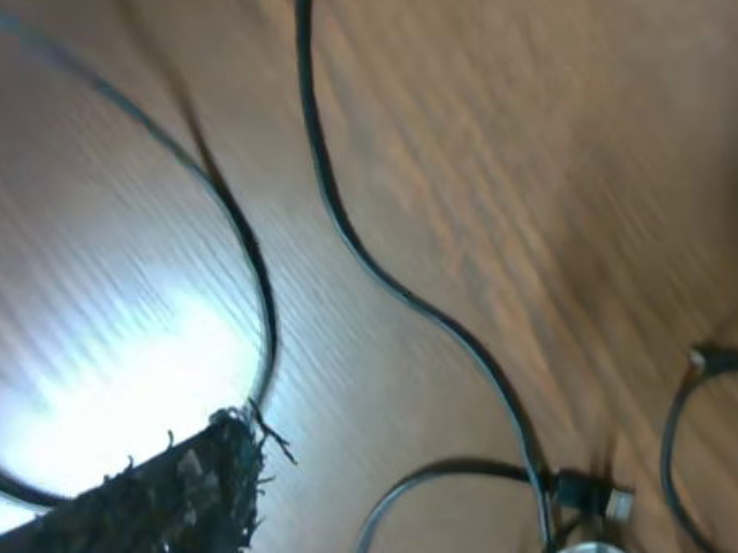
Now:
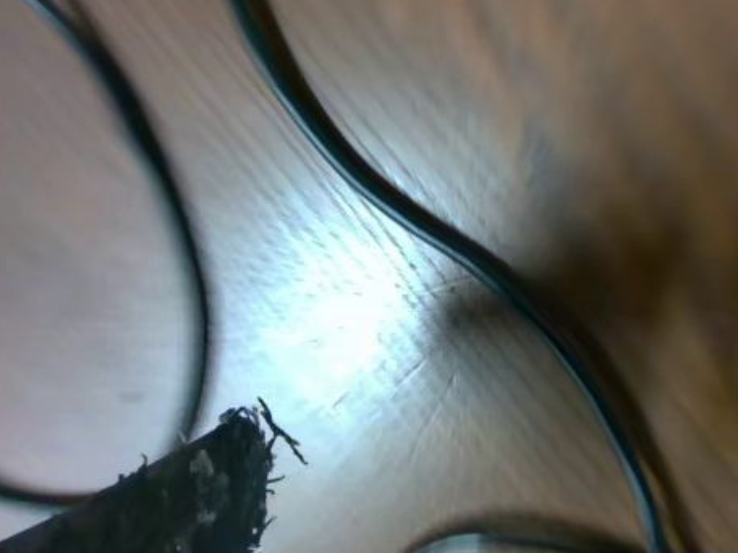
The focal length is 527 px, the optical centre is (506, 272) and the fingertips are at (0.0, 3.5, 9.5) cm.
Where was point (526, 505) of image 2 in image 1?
[469, 452]
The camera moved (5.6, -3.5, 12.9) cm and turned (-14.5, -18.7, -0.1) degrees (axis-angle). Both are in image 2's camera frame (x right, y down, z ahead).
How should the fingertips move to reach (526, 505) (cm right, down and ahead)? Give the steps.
In image 1: (469, 452)
Lens distortion: small
Without the rotation = (469, 452) rotated by (14.5, 18.7, 0.1) degrees = (642, 314)
Shift in y = 314 − 505 = -191 px
Pixels from centre = 314 − 272 = 42 px
Depth = (focal length × move down − pixels from centre × move ahead) / shift = (527 × (-3.5) − 42 × 12.9) / (-191) = (-1844.5 − 541.8) / (-191) = -2386.3 / (-191) = 12.5 cm
Right of the camera = (x − centre x) × depth / focal length = (526 − 506) × 12.5 / 527 = 0.5 cm
Down from the camera = (y − centre y) × depth / focal length = (505 − 272) × 12.5 / 527 = 5.5 cm
From the fingertips = (right, down, depth) − fingertips = (0.5, 5.5, 12.5) − (0.0, 3.5, 9.5) = (0.5, 2.0, 3.0) cm
Between the fingers? no
